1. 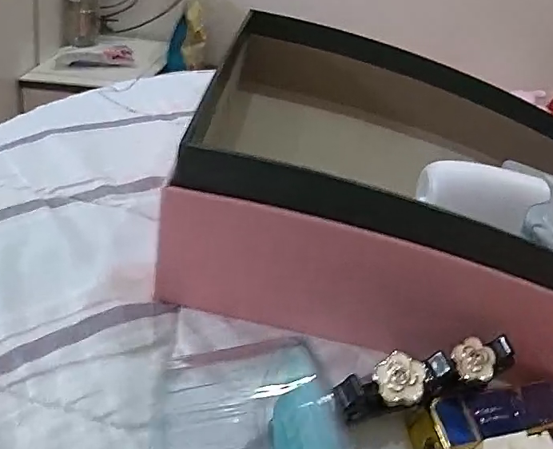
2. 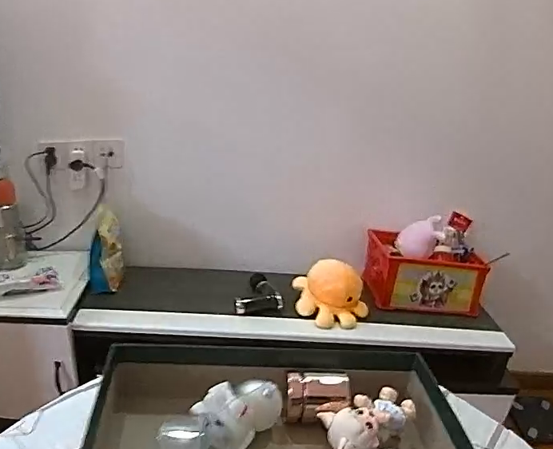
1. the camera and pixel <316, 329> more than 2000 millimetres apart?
no
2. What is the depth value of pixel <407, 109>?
1395 millimetres
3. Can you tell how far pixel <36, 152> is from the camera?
1307 millimetres
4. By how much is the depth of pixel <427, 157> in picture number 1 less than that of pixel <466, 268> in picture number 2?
994 millimetres
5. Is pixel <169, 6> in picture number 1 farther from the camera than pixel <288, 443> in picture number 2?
yes
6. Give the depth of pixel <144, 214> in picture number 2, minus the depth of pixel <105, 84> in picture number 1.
383 millimetres
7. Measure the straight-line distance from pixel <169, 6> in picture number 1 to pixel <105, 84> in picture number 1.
393 millimetres
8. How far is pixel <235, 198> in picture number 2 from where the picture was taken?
1423 millimetres
